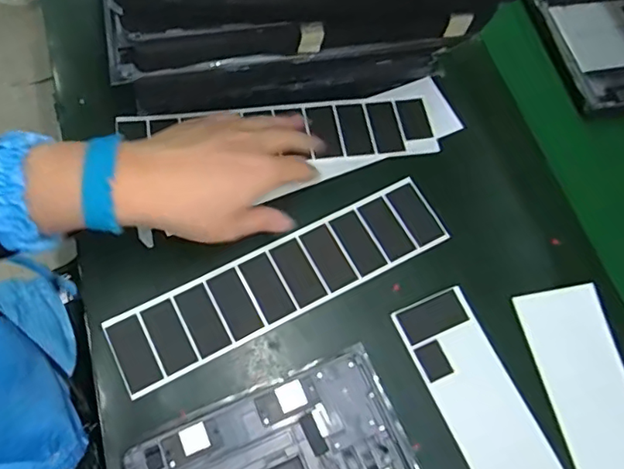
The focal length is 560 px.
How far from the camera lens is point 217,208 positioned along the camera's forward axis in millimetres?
339

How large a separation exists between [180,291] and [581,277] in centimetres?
29.9

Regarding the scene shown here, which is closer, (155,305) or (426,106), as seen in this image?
(155,305)

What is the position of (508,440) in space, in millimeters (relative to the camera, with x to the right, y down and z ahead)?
(129, 138, 426)

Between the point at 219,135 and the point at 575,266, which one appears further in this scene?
the point at 575,266

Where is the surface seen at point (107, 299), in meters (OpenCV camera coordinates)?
(-0.151, 0.048, 0.395)

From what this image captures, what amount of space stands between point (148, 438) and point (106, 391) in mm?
49

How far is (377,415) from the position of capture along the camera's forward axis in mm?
385

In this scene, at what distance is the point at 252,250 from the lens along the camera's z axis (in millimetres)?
429

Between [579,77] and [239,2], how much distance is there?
35.0 cm

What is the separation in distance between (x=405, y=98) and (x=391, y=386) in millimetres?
241

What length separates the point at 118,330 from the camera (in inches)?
15.42

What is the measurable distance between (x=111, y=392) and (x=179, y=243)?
0.12 m

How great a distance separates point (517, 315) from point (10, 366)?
0.35 m

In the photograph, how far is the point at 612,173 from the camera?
0.60 m

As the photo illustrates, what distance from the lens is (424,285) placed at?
1.465 feet

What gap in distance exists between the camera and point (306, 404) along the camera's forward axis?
0.38 metres

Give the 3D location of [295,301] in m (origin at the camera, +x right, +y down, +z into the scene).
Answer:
(-0.015, 0.049, 0.425)

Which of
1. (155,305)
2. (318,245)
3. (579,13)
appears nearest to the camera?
(155,305)

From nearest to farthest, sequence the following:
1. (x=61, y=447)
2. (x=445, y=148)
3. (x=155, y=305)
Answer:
(x=61, y=447), (x=155, y=305), (x=445, y=148)

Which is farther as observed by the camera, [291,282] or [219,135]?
[291,282]

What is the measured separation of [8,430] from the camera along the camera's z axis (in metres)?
0.29

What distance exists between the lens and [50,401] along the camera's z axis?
1.153ft
